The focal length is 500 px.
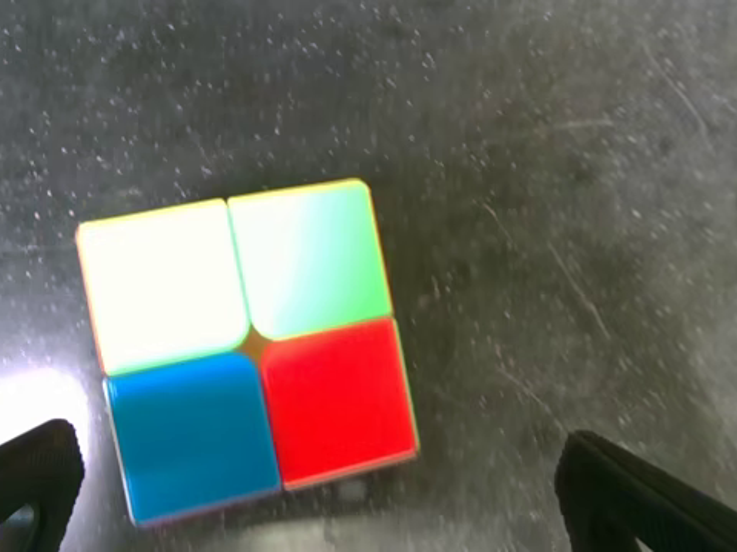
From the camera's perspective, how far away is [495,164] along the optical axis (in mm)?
154

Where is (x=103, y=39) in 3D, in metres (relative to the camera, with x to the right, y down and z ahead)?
(-0.070, -0.063, 0.126)

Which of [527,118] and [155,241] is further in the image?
[527,118]

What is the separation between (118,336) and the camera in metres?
0.079

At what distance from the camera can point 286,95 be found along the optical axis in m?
0.138

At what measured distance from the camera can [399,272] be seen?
14.5 cm

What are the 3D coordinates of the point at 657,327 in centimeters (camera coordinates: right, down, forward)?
(9.0, 1.6, 16.7)

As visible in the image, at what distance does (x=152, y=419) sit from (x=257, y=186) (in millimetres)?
73

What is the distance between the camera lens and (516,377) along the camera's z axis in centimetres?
15.4

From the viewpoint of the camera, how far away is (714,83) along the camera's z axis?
176mm

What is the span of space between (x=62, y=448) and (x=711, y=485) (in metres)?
0.188

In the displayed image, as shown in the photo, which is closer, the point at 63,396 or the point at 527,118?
the point at 63,396

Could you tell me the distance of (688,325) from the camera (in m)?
0.170

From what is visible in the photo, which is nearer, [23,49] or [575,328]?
[23,49]

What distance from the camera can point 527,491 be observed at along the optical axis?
0.153 metres

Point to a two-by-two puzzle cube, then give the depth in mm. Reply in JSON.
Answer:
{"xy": [246, 345], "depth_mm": 85}

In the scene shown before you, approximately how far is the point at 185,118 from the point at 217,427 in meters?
0.086

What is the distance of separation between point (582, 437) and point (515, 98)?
0.103m
